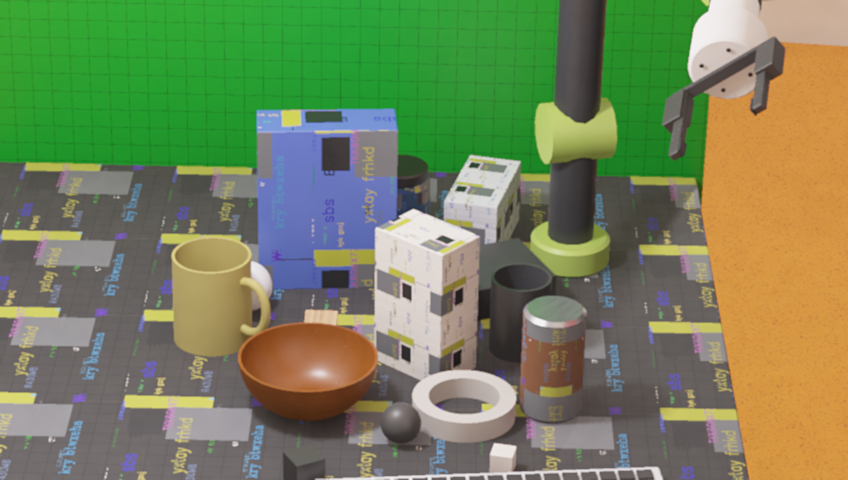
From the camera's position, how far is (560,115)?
3002mm

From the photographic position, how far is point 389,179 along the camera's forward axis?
298.3 centimetres

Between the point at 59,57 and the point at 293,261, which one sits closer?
the point at 293,261

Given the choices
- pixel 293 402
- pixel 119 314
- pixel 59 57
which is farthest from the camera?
pixel 59 57

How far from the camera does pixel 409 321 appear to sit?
2837 mm

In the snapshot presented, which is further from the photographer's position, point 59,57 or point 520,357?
point 59,57

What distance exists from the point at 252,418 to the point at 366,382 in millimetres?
130

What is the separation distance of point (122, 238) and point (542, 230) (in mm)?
501

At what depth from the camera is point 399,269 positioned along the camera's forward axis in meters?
2.820

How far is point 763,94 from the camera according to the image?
2.557 metres

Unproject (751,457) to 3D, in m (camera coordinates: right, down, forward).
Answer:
(0.485, 0.322, 3.905)

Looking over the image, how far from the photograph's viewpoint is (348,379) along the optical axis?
282.8 centimetres

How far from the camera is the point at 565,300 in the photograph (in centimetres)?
277.0

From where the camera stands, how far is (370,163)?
2972mm

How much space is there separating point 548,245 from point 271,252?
0.325 m

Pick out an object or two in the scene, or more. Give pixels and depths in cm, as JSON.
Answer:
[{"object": "ball", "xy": [400, 423], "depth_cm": 271.6}]

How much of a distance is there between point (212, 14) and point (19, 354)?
559 millimetres

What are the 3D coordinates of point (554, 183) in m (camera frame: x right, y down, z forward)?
(0.151, -0.065, 3.051)
